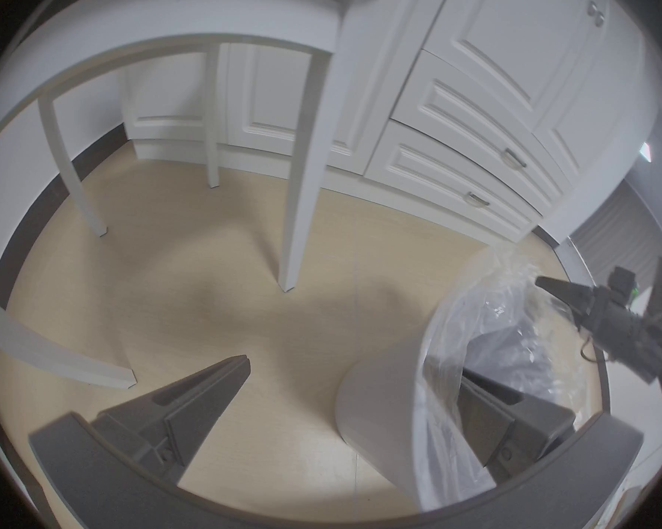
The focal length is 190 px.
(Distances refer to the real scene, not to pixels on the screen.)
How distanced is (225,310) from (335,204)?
0.41 metres

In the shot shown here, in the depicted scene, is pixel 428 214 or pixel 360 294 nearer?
pixel 360 294

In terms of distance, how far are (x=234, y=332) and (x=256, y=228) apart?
0.24m

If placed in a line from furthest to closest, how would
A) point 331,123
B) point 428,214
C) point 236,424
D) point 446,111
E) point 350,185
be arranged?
1. point 428,214
2. point 350,185
3. point 446,111
4. point 236,424
5. point 331,123

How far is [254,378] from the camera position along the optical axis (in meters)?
0.26

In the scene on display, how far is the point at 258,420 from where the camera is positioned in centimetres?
22.9

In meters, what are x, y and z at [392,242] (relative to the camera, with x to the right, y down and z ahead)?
(0.174, -0.064, 0.529)

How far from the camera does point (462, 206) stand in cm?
57.4

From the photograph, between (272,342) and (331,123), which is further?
(272,342)

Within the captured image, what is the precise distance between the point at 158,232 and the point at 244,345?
1.085 ft

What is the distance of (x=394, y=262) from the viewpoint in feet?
1.60

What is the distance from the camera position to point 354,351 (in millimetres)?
332

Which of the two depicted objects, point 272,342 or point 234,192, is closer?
point 272,342

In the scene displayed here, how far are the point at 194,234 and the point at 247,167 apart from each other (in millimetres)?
282

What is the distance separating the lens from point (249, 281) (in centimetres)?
35.1

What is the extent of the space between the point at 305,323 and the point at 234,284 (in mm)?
152

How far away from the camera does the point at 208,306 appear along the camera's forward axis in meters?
0.30

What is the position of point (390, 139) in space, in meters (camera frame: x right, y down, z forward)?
(0.153, -0.323, 0.432)

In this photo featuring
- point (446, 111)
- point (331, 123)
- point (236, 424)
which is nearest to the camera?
point (331, 123)

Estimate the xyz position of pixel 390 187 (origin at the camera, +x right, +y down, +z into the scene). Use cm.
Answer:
(18.5, -24.0, 55.9)

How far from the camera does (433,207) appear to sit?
23.70 inches

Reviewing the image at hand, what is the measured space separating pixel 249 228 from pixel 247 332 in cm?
23.7

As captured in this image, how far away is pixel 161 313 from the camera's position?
268 millimetres
